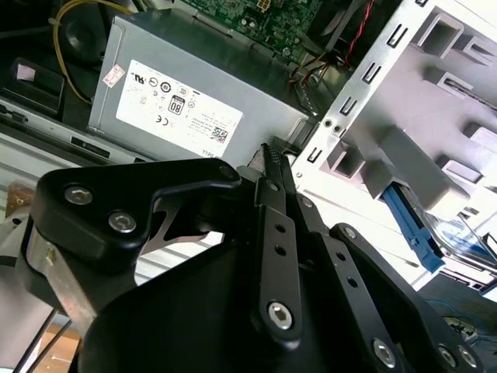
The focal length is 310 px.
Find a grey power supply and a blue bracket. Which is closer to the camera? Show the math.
Grey power supply: at (185, 92), depth: about 19.8 cm
Blue bracket: at (416, 236), depth: about 29.3 cm
Comparison: 19.8 < 29.3
Answer: grey power supply
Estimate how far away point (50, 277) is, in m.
0.077
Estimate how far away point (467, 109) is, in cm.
34.6
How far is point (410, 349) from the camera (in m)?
0.081
